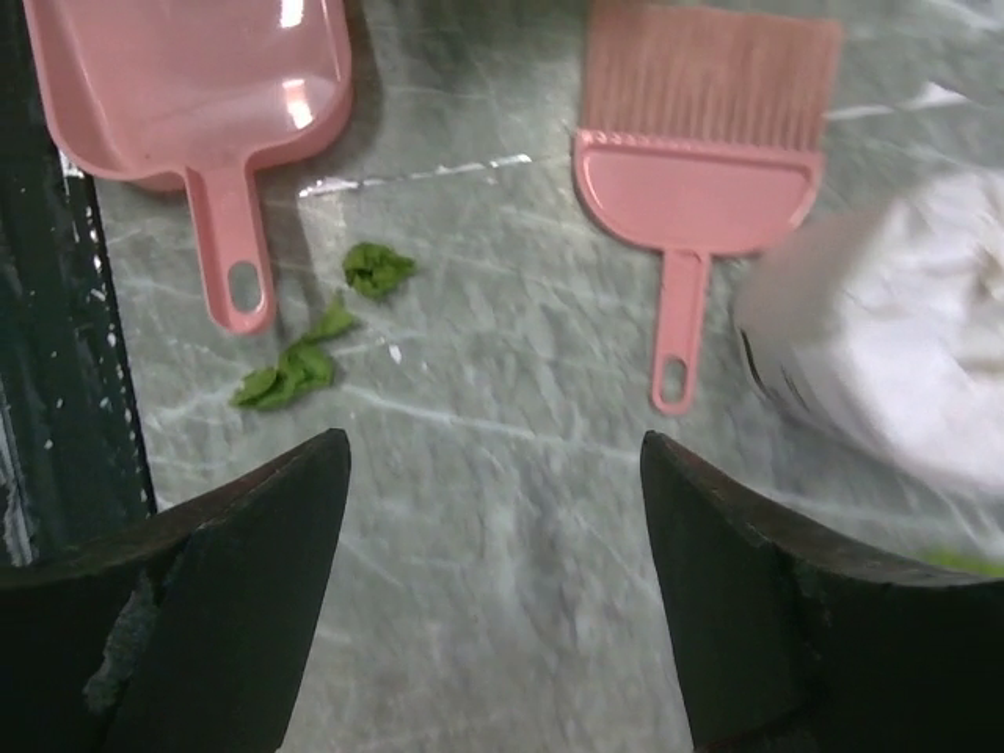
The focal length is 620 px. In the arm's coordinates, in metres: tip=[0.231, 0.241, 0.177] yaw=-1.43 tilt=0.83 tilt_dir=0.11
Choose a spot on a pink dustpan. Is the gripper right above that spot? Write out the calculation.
Pink dustpan: pixel (173, 94)
Where the gripper would land: (497, 394)
Gap right in the image ~ -0.157 m
Gap up in the image ~ 0.146 m
Image right, in the arm's axes = (cos(yaw), sin(yaw)) = (cos(-1.43), sin(-1.43)) = (0.140, -0.990)
Image up, in the arm's axes = (-sin(yaw), cos(yaw)) = (0.990, 0.140)
Move = gap right * image right + gap up * image up = -0.157 * (0.140, -0.990) + 0.146 * (0.990, 0.140) = (0.123, 0.176) m
New position = tip + move = (0.231, 0.241) + (0.123, 0.176) = (0.354, 0.417) m
Distance to move = sqrt(0.123**2 + 0.176**2) = 0.215 m
Lined up (within 0.02 m)? 0.215 >= 0.02, so no
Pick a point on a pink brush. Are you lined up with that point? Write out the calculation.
Pink brush: pixel (698, 157)
Where the gripper would land: (497, 394)
Gap right in the image ~ 0.098 m
Gap up in the image ~ 0.115 m
Image right, in the arm's axes = (cos(yaw), sin(yaw)) = (cos(-1.43), sin(-1.43)) = (0.140, -0.990)
Image up, in the arm's axes = (-sin(yaw), cos(yaw)) = (0.990, 0.140)
Move = gap right * image right + gap up * image up = 0.098 * (0.140, -0.990) + 0.115 * (0.990, 0.140) = (0.128, -0.081) m
New position = tip + move = (0.231, 0.241) + (0.128, -0.081) = (0.359, 0.160) m
Distance to move = sqrt(0.128**2 + (-0.081)**2) = 0.151 m
Lined up (within 0.02 m)? 0.151 >= 0.02, so no
